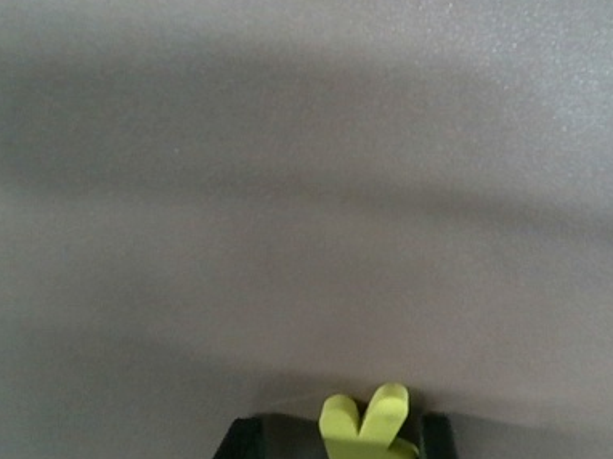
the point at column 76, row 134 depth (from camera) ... 14.7 centimetres.
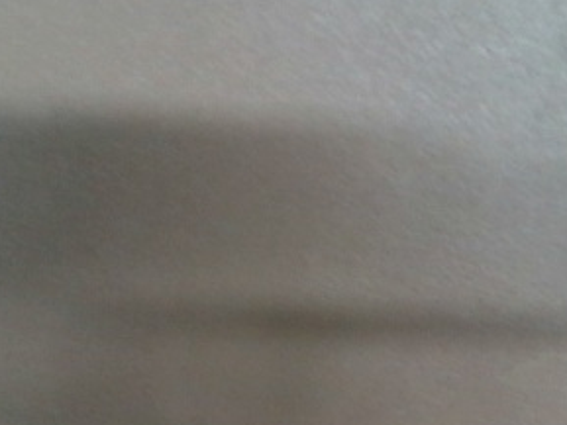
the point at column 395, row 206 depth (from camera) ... 13.8 centimetres.
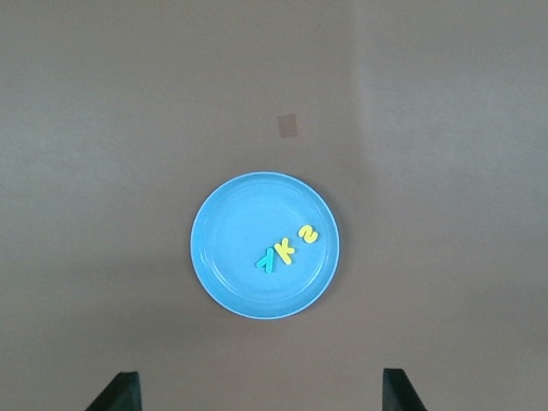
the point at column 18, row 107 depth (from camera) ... 57.8 centimetres.
